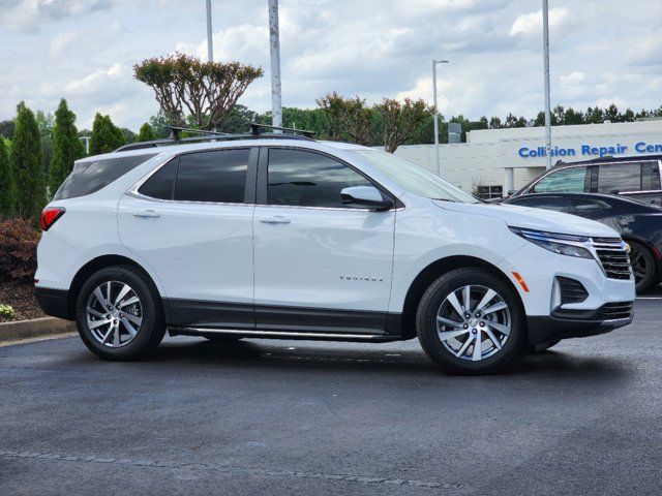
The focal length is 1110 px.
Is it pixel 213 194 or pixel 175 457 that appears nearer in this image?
pixel 175 457

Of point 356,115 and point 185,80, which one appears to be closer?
point 185,80

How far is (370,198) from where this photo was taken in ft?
28.0

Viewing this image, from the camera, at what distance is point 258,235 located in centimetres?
891

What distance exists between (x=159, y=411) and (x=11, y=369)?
2522 mm

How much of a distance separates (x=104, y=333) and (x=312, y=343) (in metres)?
2.21

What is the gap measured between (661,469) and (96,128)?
28.5 meters

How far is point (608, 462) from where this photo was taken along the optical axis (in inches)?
225

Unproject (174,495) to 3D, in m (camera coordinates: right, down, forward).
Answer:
(-0.75, 1.18, 5.28)

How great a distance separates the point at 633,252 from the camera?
48.6 ft

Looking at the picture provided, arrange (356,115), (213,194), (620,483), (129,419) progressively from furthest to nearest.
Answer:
(356,115), (213,194), (129,419), (620,483)

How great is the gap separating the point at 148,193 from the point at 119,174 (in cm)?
38

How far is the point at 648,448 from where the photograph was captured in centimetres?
599

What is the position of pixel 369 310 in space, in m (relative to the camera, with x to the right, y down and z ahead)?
(0.30, 0.48, 8.56)

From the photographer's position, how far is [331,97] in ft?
213

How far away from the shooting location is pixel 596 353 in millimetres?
9547

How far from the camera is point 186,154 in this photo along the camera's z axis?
9.57 meters

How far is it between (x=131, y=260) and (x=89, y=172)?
101 centimetres

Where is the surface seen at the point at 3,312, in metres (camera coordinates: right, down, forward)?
(-3.57, 0.71, 12.10)

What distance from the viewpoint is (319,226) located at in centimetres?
872

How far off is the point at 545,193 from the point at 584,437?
9690 millimetres

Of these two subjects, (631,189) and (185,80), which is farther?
(185,80)

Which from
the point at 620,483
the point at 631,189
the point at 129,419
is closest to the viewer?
the point at 620,483
